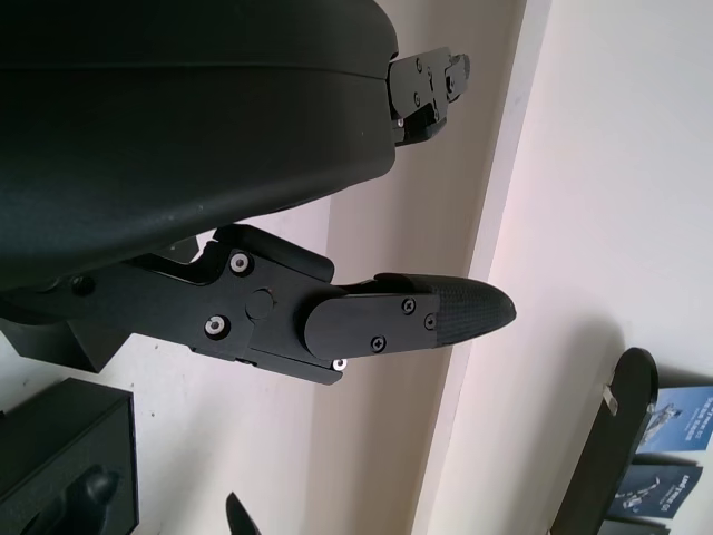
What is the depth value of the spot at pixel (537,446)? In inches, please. 9.1in
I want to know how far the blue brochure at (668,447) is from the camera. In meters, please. 0.199m
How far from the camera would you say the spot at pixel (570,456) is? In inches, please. 9.1in
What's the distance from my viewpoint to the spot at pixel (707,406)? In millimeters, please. 191mm
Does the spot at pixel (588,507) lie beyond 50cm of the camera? no
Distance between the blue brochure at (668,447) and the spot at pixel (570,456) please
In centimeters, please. 4.8cm
